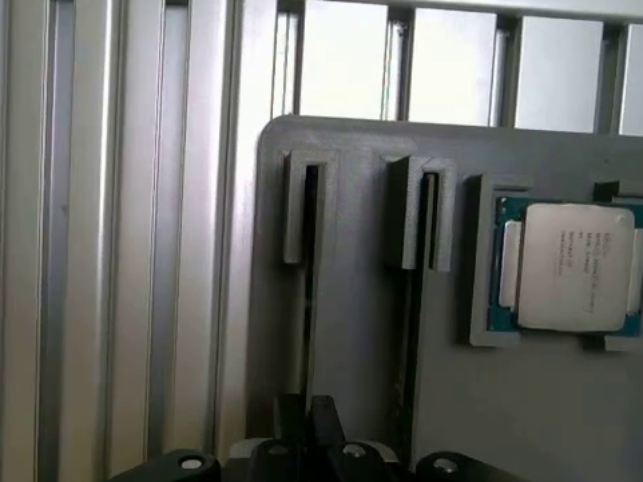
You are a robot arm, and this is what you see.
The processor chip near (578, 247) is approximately 3.8 centimetres in width.
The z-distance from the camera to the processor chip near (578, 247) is 17.3 centimetres.
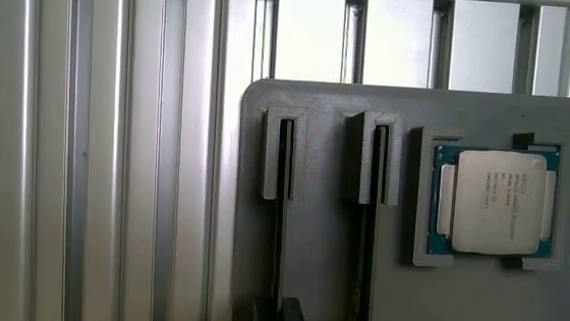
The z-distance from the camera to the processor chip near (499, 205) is 16.3 centimetres.
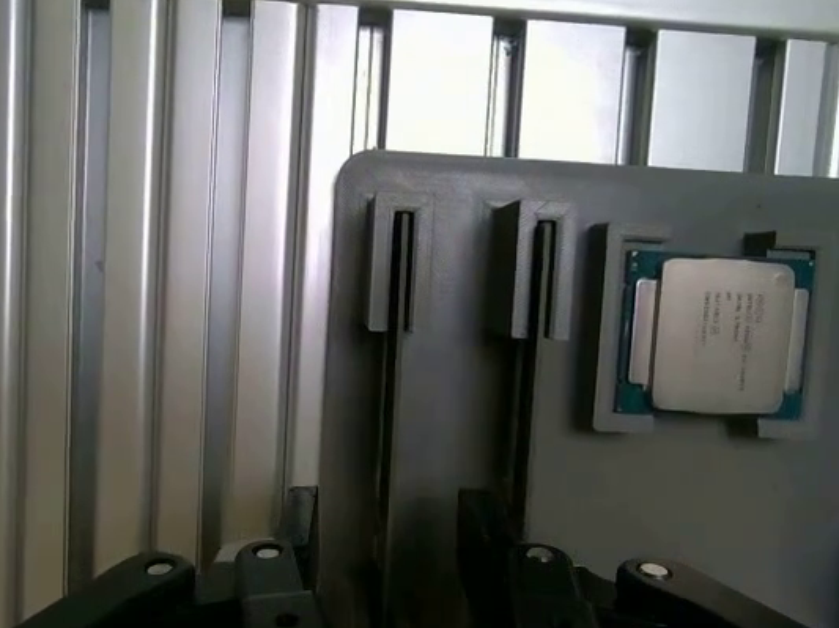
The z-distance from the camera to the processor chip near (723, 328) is 16.7 centimetres.
